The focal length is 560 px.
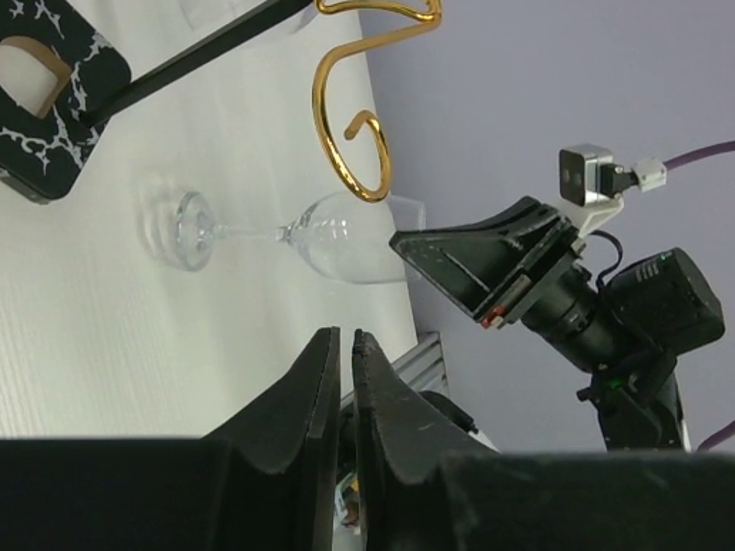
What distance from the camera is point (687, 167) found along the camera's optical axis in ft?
2.308

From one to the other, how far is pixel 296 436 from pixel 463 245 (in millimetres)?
347

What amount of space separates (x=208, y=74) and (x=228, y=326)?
24.6 centimetres

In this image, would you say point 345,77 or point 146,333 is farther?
point 345,77

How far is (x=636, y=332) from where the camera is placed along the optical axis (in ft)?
1.434

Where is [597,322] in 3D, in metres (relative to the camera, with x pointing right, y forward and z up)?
(0.178, 0.440, -0.037)

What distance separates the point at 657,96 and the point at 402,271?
487 mm

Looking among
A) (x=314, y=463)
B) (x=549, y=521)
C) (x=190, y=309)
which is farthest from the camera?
(x=190, y=309)

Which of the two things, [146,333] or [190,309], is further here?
[190,309]

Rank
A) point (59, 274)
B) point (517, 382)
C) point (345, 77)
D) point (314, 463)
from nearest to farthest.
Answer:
1. point (314, 463)
2. point (59, 274)
3. point (345, 77)
4. point (517, 382)

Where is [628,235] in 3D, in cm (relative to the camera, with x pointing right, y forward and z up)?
(34.6, 75.3, 5.3)

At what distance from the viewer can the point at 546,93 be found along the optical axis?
0.772 m

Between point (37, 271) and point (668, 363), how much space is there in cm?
47.1

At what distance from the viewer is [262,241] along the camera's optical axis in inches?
22.81

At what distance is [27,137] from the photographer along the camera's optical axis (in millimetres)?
359

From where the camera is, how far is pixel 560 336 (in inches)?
17.46

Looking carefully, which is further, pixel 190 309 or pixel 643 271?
pixel 190 309

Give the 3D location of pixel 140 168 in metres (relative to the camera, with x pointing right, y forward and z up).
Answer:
(-0.190, 0.455, 0.089)

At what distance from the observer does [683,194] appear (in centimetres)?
71.2

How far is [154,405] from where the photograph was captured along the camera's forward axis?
444 mm

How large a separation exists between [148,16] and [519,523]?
54.7 centimetres

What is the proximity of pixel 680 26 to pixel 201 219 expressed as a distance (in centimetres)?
61.1

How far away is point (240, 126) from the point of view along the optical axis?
566 mm
